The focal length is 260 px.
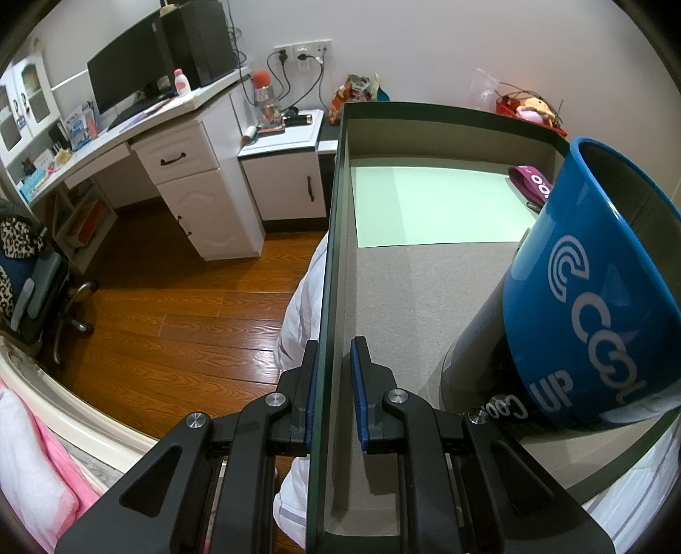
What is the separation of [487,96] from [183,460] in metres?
1.422

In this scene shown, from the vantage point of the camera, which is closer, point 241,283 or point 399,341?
point 399,341

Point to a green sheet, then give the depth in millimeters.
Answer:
(433, 204), 189 millimeters

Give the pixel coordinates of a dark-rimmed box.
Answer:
[332,274]

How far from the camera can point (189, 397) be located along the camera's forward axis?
79.7cm

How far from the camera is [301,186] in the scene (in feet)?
3.289

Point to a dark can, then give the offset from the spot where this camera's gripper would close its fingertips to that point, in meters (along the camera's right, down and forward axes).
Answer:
(476, 353), offset (0.054, -0.007, -0.044)

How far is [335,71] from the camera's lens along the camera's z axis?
34.75 inches

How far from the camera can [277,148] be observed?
85.6 centimetres

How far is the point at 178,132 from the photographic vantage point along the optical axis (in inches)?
24.26

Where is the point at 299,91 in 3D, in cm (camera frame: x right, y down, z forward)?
(-15.6, -86.0, 96.8)

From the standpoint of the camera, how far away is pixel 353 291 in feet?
0.496

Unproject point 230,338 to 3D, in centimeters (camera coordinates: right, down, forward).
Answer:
(-39.1, 22.1, 93.1)

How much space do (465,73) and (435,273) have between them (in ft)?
4.065

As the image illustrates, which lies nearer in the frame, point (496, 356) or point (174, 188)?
point (496, 356)

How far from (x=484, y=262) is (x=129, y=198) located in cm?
221.1

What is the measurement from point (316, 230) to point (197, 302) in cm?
62.6

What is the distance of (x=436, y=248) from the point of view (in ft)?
0.538

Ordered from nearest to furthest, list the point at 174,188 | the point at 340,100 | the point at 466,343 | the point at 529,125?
the point at 466,343
the point at 529,125
the point at 174,188
the point at 340,100

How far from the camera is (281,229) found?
1210 mm
